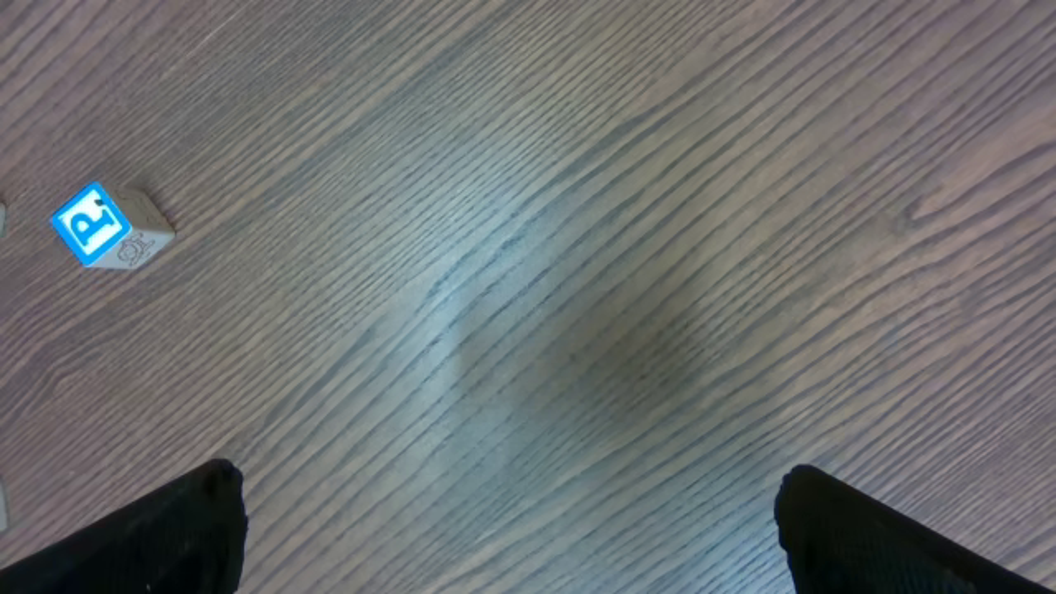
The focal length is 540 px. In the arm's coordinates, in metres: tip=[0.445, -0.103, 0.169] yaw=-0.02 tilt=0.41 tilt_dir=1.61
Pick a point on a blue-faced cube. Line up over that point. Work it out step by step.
Blue-faced cube: at (111, 228)
Going straight down, the gripper lands at: (534, 358)
Offset right in the picture ≈ -0.198 m
Offset up in the picture ≈ 0.061 m
Picture right, in the arm's axes = (cos(yaw), sin(yaw)) = (cos(-0.02), sin(-0.02)) = (1.000, -0.020)
Picture up, in the arm's axes = (-sin(yaw), cos(yaw)) = (0.020, 1.000)
Move = offset right × picture right + offset up × picture up = -0.198 × (1.000, -0.020) + 0.061 × (0.020, 1.000) = (-0.197, 0.065) m
Goal = tip + move = (0.445, -0.103) + (-0.197, 0.065) = (0.248, -0.038) m
Length of the move = √((-0.197)² + 0.065²) = 0.207 m
Lined up before the move (within 0.02 m)? 0.207 ≥ 0.02, so no
